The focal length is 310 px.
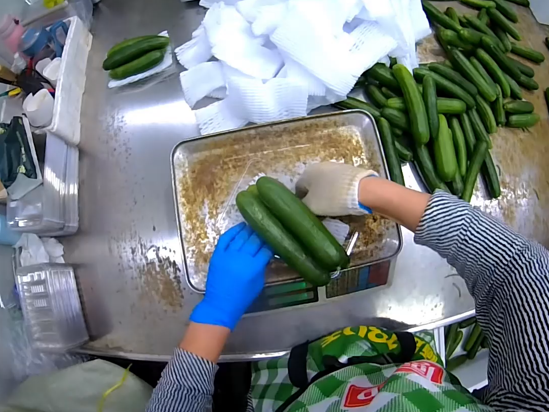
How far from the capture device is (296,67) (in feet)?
1.635

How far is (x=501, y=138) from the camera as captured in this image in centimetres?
57.9

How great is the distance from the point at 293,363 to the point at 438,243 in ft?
0.908

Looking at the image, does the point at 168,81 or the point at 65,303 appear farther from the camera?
the point at 168,81

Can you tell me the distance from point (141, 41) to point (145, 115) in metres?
0.178

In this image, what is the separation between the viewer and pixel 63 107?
0.543m

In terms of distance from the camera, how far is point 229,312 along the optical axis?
1.276ft

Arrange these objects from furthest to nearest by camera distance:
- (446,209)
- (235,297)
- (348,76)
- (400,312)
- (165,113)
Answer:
(165,113) > (400,312) > (348,76) > (235,297) > (446,209)

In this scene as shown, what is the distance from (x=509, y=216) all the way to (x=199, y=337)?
2.202ft

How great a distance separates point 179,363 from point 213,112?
1.485 feet

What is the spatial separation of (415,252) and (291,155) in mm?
311

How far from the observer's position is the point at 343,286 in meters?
0.505

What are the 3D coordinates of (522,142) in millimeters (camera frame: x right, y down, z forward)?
(620, -145, 580)

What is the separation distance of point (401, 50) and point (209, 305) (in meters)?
0.537

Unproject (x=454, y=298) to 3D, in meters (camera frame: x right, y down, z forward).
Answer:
(0.368, 0.198, 0.545)

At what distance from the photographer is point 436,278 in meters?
0.548

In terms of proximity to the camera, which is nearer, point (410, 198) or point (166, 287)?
point (410, 198)

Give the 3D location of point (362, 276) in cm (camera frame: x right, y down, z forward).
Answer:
(14.5, 11.8, 49.4)

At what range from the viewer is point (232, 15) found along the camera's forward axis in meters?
0.572

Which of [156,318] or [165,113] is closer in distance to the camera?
[156,318]

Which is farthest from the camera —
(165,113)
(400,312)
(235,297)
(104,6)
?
(104,6)

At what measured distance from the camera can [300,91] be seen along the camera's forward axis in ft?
1.616

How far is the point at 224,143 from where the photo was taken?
0.480 meters
